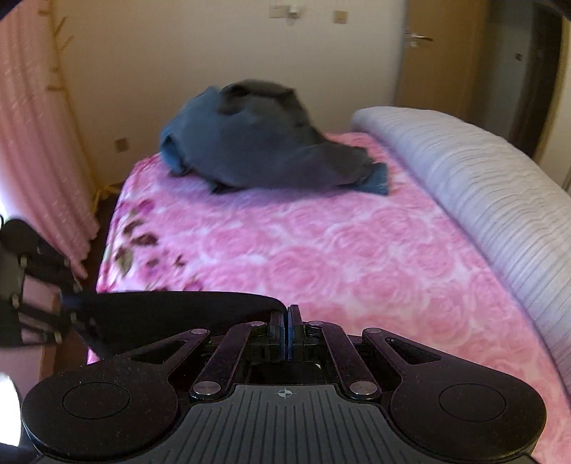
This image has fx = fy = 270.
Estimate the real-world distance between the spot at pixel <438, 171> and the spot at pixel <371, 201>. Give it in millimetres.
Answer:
182 mm
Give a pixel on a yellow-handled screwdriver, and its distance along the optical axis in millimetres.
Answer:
not in the image
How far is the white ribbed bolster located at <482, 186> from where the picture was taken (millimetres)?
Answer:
488 mm
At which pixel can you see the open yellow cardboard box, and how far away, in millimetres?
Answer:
open yellow cardboard box not visible
